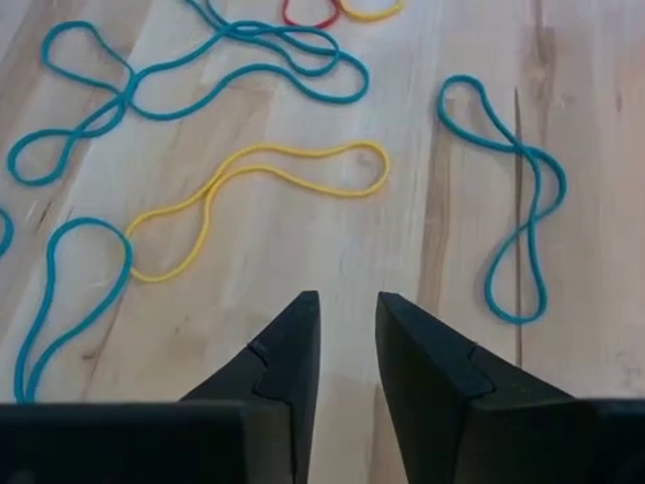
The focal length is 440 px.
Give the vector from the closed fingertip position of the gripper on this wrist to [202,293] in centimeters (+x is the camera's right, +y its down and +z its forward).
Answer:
(-6.3, 0.5, 8.8)

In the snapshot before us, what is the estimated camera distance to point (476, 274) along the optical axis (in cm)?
20.2

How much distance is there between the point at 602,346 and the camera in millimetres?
189

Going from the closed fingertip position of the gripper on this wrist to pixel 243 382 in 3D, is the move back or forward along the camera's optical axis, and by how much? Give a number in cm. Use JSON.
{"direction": "back", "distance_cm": 4.7}

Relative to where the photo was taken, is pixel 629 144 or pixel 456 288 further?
pixel 629 144

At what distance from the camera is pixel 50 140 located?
0.229 m

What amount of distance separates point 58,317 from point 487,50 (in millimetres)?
265

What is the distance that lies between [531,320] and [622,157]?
0.105 meters

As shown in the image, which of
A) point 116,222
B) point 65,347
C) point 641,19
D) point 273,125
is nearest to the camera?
point 65,347

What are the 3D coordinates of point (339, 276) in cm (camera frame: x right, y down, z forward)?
(0.7, 1.6, 20.1)

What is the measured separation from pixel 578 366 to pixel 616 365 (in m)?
0.016

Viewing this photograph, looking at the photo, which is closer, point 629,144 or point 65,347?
point 65,347

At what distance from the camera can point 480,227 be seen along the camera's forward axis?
21.1 centimetres

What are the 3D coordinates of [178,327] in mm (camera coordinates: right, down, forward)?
(-64, 37, 191)

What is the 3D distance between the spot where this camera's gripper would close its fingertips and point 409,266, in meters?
0.099

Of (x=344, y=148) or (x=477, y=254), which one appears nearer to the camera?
(x=477, y=254)

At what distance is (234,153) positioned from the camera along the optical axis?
226mm

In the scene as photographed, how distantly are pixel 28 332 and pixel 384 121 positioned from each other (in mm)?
198

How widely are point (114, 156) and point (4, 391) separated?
0.391 ft

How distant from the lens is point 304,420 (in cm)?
6.6

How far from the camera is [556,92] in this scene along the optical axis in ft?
0.795

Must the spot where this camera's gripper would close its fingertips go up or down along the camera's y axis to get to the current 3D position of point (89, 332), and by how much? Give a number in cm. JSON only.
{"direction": "down", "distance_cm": 2.2}

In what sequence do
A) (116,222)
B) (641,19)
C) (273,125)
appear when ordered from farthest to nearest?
(641,19) → (273,125) → (116,222)

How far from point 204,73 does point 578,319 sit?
227 millimetres

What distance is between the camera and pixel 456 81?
0.245 meters

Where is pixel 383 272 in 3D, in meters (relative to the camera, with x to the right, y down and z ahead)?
(0.028, 0.014, 0.202)

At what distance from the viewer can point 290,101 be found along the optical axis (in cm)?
23.9
